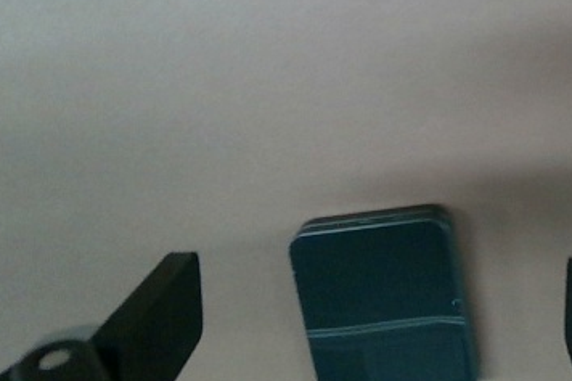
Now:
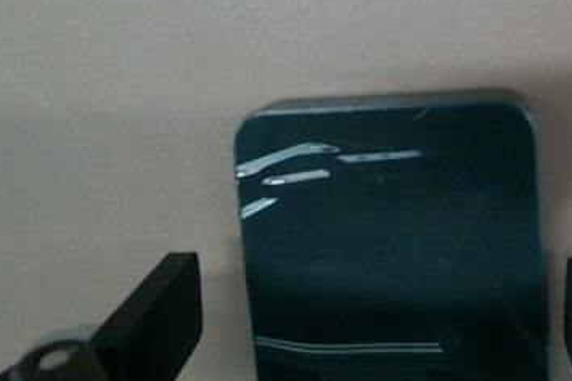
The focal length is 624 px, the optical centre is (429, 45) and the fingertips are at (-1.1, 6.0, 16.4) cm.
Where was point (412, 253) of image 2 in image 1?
[392, 298]
